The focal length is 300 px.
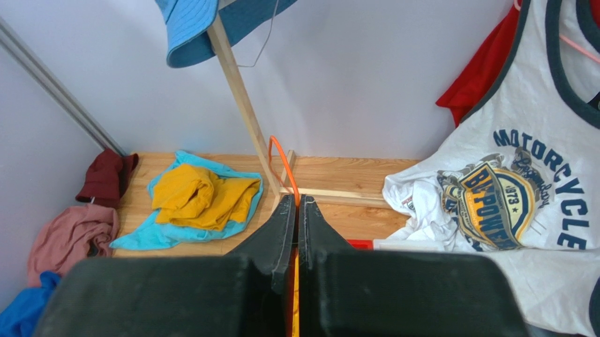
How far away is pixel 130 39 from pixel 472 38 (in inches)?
25.29

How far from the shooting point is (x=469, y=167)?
0.54 meters

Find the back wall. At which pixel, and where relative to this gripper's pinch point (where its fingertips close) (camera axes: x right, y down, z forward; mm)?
[366,84], offset (141, -181, 450)

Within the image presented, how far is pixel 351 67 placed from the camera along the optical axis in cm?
57.5

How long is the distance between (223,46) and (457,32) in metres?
0.37

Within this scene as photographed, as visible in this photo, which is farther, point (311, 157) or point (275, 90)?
point (311, 157)

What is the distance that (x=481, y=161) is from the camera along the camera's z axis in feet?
1.73

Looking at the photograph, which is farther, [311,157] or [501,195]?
[311,157]

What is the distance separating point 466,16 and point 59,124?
943mm

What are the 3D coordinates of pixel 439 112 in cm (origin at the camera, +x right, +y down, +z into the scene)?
(29.5, -11.3, 61.8)

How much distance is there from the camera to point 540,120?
40.7 cm

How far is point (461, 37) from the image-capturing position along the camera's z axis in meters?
0.49

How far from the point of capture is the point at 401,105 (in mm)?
622

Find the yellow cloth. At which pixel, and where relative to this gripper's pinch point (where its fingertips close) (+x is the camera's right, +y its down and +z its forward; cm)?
(200, 196), offset (-21.0, 4.8, 51.9)

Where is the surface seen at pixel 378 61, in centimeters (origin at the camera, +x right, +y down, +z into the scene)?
(15.1, -19.6, 55.4)

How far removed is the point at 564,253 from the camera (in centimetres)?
37.2

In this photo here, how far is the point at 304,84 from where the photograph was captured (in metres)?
0.62

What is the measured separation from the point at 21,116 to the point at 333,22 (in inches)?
29.03

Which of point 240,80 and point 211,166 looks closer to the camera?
point 240,80
